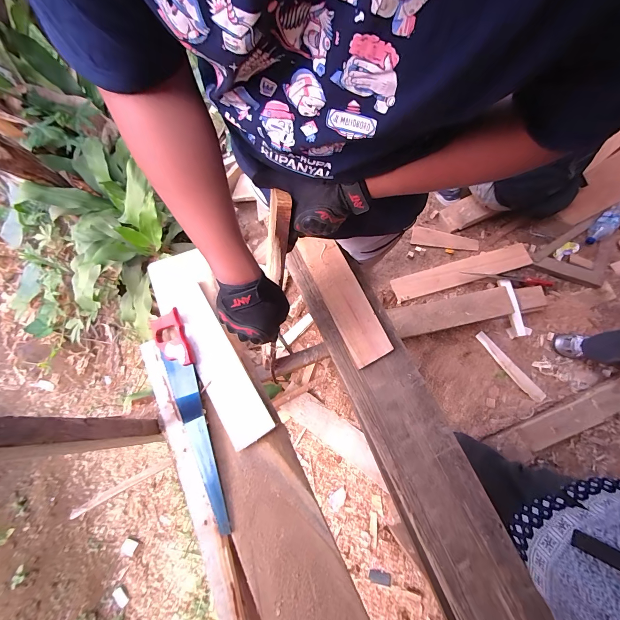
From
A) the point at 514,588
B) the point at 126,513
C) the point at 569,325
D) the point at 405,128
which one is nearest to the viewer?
the point at 405,128

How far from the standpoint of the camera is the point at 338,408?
1266mm

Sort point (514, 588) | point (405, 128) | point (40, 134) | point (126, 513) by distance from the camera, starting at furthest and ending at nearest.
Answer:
1. point (126, 513)
2. point (40, 134)
3. point (514, 588)
4. point (405, 128)

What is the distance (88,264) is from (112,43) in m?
0.831

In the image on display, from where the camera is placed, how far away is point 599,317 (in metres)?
1.295

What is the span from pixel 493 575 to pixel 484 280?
1.118 meters

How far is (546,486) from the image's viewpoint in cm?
62.6

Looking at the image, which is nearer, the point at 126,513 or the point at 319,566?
the point at 319,566

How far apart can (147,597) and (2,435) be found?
6.665 ft

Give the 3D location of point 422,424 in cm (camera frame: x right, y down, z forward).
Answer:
(22.9, 23.4, 61.2)

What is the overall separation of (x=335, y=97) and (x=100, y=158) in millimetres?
1142

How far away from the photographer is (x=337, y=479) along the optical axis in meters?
1.280

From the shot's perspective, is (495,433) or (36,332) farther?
(36,332)

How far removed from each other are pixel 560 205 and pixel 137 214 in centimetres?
159.3

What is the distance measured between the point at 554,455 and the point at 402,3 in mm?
1508

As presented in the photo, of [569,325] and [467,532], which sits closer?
[467,532]

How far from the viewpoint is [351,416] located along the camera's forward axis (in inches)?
49.01

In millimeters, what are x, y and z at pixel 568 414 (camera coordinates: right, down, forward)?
(976, 397, 1133)

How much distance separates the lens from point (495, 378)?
1.247m

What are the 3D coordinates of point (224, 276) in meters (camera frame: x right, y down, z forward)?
(-0.110, -0.043, 0.384)

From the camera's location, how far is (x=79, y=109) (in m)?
1.155

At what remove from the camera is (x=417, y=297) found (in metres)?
1.339

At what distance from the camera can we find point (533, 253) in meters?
1.374
